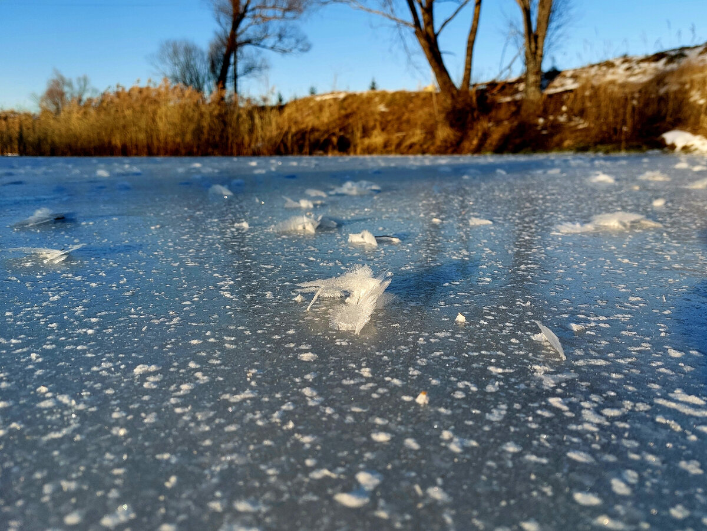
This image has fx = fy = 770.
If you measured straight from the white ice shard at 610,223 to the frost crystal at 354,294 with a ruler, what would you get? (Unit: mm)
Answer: It's about 300 mm.
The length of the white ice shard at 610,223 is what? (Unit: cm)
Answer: I'd guess 8.8 cm.
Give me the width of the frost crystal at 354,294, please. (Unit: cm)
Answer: I'd say 4.5 cm.
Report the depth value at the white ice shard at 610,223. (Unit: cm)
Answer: Around 64.7 cm.
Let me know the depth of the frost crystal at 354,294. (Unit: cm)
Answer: Its depth is about 44.4 cm.
